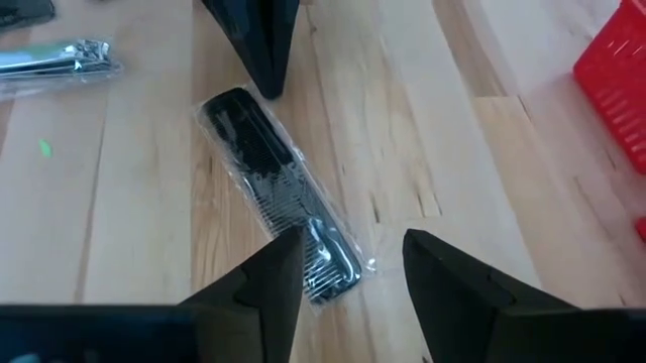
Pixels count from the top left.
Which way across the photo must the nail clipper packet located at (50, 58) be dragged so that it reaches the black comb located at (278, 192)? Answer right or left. right
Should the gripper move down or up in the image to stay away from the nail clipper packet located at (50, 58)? down
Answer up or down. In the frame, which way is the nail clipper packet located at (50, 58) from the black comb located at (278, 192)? up
